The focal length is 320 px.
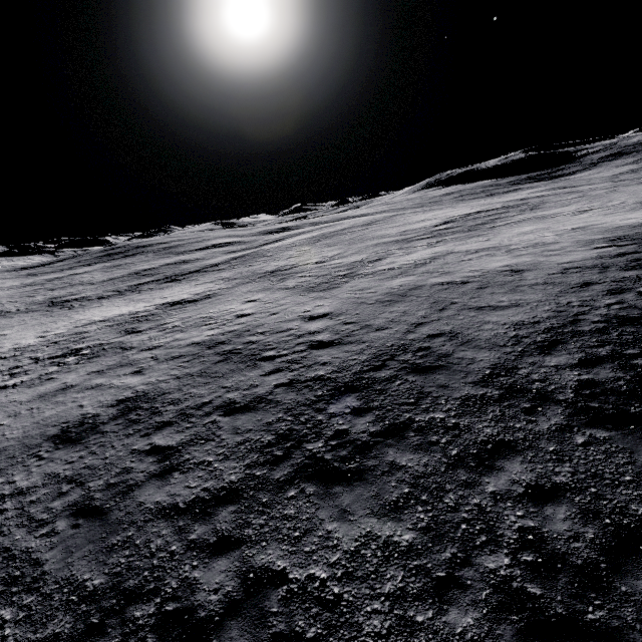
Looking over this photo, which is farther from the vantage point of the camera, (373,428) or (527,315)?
(527,315)

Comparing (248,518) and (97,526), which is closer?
(248,518)

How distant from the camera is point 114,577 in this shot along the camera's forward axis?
19.8 feet

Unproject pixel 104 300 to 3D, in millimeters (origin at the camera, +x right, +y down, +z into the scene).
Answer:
(-25822, -2456, 38344)

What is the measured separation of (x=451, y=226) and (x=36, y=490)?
105ft

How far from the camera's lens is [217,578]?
5.65m

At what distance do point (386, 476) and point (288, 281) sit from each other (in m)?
19.2

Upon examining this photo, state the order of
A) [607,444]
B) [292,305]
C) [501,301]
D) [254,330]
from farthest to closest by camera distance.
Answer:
[292,305]
[254,330]
[501,301]
[607,444]

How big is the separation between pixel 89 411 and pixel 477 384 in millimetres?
13195

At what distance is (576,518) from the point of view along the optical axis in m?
5.15

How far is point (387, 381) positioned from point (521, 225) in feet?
66.3

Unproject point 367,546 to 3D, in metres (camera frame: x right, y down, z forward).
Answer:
(0.80, 3.89, 5.54)

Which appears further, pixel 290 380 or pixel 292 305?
pixel 292 305

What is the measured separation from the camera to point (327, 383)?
32.8 feet

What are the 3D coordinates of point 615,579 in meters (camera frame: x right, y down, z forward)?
(4.05, 3.55, 4.41)

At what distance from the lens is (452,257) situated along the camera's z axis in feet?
60.7

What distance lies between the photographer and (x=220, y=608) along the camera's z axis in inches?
206

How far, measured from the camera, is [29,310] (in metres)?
38.4

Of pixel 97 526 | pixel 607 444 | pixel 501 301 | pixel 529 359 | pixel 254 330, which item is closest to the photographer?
pixel 607 444

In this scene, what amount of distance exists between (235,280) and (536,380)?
2810 cm

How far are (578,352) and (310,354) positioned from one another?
7990mm

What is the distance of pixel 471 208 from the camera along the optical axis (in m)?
41.2

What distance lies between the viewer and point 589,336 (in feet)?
28.7
